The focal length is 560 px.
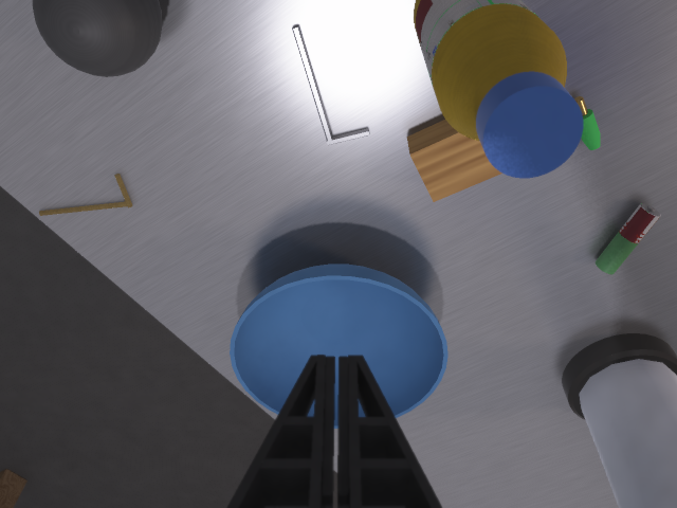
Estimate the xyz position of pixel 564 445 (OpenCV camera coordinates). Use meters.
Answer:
(0.208, 0.176, 0.508)

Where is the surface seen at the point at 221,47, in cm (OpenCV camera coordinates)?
(-6.4, -11.3, 30.8)

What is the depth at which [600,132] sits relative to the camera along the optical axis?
32.9 centimetres

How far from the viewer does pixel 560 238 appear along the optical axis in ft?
1.23

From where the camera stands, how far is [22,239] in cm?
134.2

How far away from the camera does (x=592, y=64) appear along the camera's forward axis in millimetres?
306

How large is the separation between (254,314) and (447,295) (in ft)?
0.46

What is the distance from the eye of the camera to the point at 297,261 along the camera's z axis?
1.288 ft

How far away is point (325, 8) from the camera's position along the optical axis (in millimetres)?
294

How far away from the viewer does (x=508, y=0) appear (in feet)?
0.69

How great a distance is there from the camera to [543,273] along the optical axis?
392 millimetres

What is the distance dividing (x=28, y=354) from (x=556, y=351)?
5.074 ft

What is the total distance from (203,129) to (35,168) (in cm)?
11.3

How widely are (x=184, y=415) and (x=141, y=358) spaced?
0.852 feet

